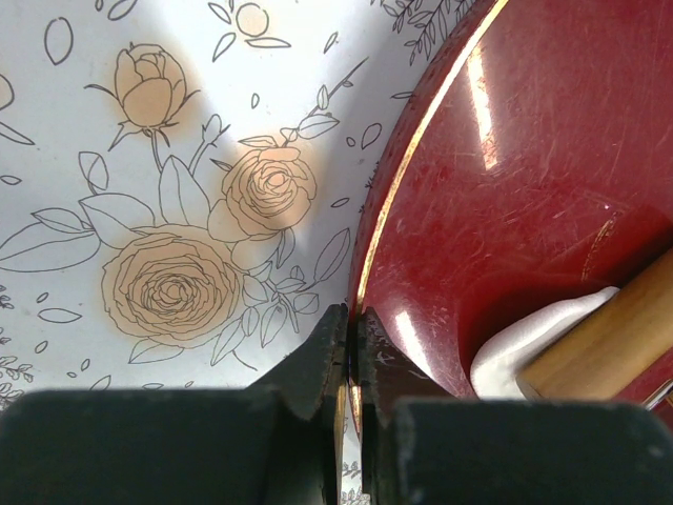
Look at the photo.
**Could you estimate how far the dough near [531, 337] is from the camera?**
The dough near [531, 337] appears at a camera distance of 0.176m.

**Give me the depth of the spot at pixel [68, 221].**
The z-distance from the camera to the spot at pixel [68, 221] is 0.119m.

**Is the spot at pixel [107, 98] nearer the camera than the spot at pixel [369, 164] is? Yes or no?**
yes

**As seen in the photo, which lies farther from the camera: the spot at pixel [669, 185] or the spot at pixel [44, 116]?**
Ranking the spot at pixel [669, 185] and the spot at pixel [44, 116] by depth, the farther comes out as the spot at pixel [669, 185].

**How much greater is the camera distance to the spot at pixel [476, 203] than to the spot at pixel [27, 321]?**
Taking the spot at pixel [27, 321] as the reference, the spot at pixel [476, 203] is farther away by 0.023m.

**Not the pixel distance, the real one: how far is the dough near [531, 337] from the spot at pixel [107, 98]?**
The spot at pixel [107, 98] lies at a distance from the dough near [531, 337] of about 0.164m.

